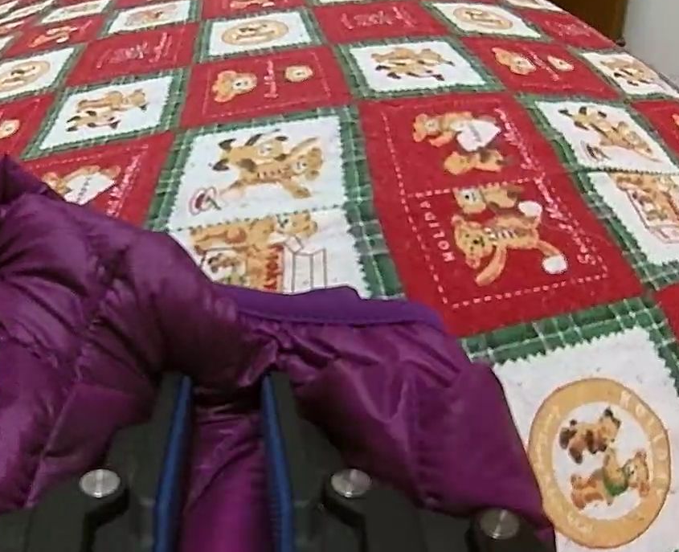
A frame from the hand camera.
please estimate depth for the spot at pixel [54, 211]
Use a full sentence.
Measured from the camera, the spot at pixel [54, 211] is 12.1 cm away.
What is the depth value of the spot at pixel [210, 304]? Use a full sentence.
Seen from the camera, the spot at pixel [210, 304] lies at a depth of 11.3 cm.
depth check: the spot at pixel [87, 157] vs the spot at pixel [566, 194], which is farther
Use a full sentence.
From the camera's viewpoint, the farther of the spot at pixel [87, 157] and the spot at pixel [566, 194] is the spot at pixel [87, 157].
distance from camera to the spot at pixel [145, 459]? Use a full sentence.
The range from the camera to the spot at pixel [145, 459] is 7.8 cm.
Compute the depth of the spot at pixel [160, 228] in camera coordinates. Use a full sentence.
Looking through the camera, the spot at pixel [160, 228] is about 16.1 cm away.
